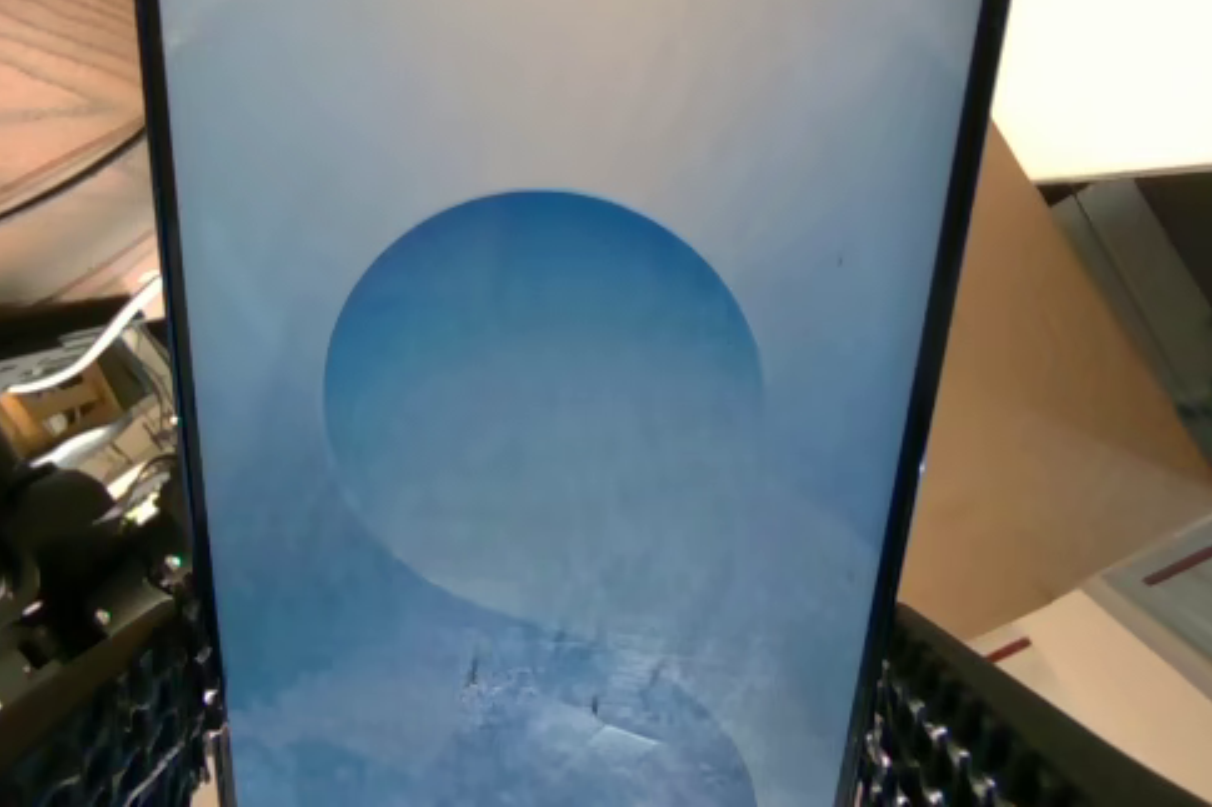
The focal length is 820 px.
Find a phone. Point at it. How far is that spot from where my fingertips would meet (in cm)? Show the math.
Where the fingertips would meet: pixel (529, 645), depth ~ 9.5 cm
Phone: pixel (568, 141), depth ~ 7.2 cm
Ahead = object depth - fingertip depth = 7.2 - 9.5 = -2.3 cm
Right of the fingertips ~ 0.4 cm
Down from the fingertips ~ -5.3 cm
Total distance = sqrt(ahead**2 + right**2 + down**2) = sqrt((-2.3)**2 + 0.4**2 + (-5.3)**2) = 5.8 cm
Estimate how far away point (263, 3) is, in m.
0.070
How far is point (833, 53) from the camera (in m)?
0.069
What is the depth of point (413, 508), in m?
0.084
